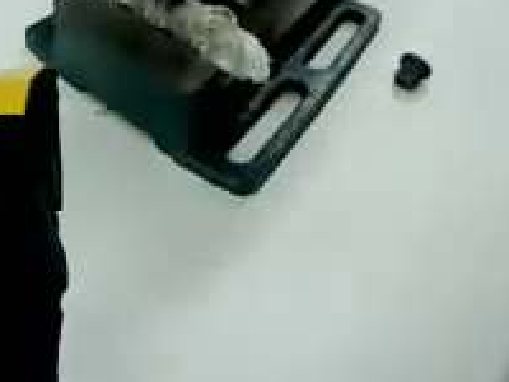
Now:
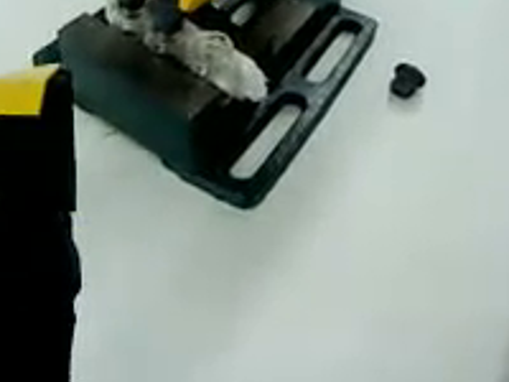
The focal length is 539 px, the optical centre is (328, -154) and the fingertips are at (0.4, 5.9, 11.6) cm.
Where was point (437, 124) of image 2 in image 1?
[441, 116]
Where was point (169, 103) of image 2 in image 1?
[167, 78]
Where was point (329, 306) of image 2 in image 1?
[329, 298]
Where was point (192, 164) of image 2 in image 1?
[187, 146]
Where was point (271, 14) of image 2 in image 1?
out of view
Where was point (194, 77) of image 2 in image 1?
[194, 53]
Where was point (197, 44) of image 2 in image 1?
[198, 19]
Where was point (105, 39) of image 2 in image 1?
[102, 12]
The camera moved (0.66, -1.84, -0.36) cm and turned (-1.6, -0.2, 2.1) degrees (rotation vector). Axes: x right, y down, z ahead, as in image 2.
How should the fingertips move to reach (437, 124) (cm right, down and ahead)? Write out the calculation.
Match in image 1: (441, 116)
Lens distortion: too large to triangulate
Estimated depth ~ 25.6 cm
Right of the camera ~ 5.8 cm
Down from the camera ~ 14.8 cm
From the fingertips = (right, down, depth) - fingertips = (5.8, 14.8, 25.6) - (0.4, 5.9, 11.6) = (5.4, 8.9, 14.0) cm
Would the fingertips close on that exact spot? no
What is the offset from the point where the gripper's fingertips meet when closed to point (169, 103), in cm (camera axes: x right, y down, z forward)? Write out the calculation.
Match in image 1: (167, 78)
Lens distortion: too large to triangulate
Estimated depth ~ 19.4 cm
Right of the camera ~ -6.4 cm
Down from the camera ~ 10.4 cm
From the fingertips = (right, down, depth) - fingertips = (-6.4, 10.4, 19.4) - (0.4, 5.9, 11.6) = (-6.8, 4.5, 7.8) cm
Would the fingertips close on that exact spot? no
